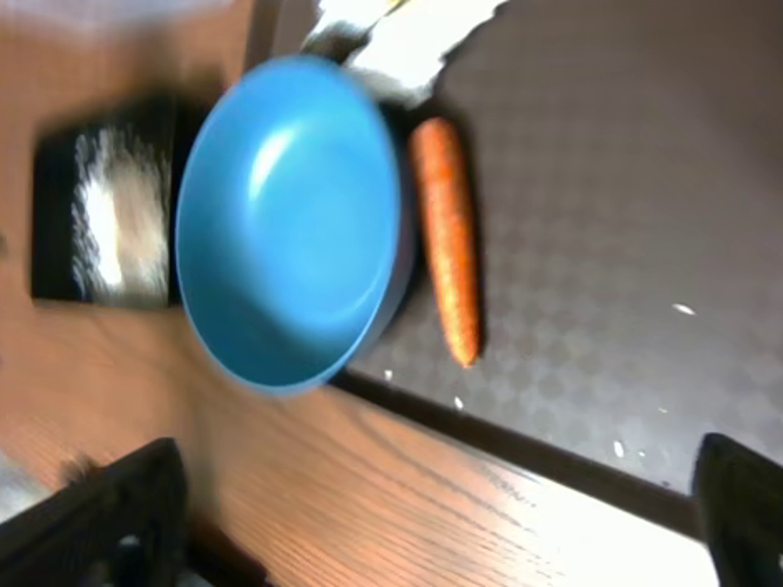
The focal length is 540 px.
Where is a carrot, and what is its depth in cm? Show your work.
Position in the image: (434, 143)
Endpoints: (432, 118), (469, 365)
Span in the image = √((469 − 432)² + (365 − 118)²) = 250 px
Real span ≈ 13.7 cm
Distance from the camera = focal length × real span ÷ span in the image = 540 × 13.7 ÷ 250 = 29.6 cm
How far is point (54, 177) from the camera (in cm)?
56.6
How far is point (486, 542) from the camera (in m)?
0.30
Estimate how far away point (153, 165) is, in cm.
49.4
